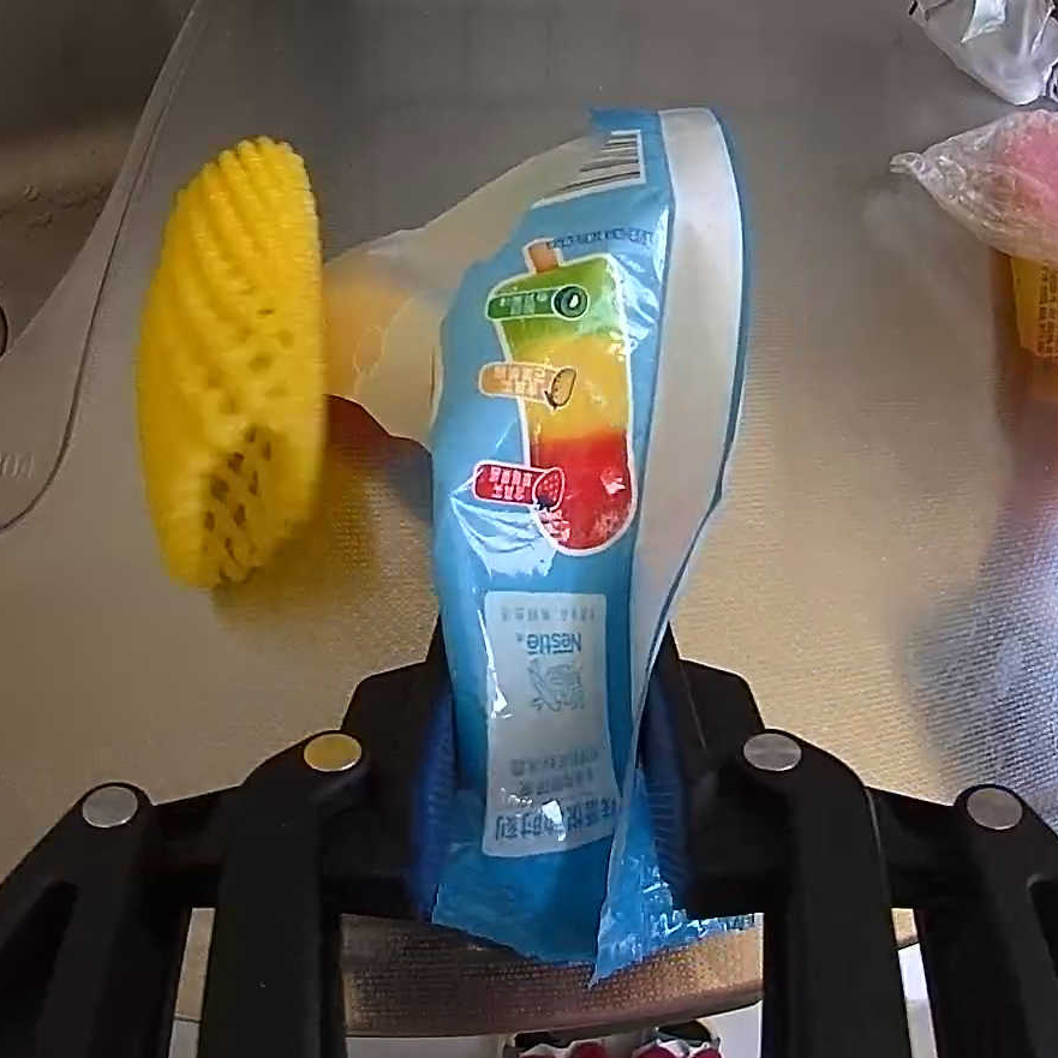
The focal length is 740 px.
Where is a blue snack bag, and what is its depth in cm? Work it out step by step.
Position in the image: (597, 345)
Opposite edges: (435, 526), (694, 545)
Size in the image = sqrt((694 - 435)^2 + (545 - 526)^2) = 260 px
Actual size ≈ 3.6 cm
Depth = focal length * actual size / size in the image = 740 * 3.6 / 260 = 10.2 cm
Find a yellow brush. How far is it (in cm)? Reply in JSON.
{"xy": [229, 328], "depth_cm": 11.5}
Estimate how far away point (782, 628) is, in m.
0.141
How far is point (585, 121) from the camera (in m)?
0.199
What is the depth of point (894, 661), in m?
0.139
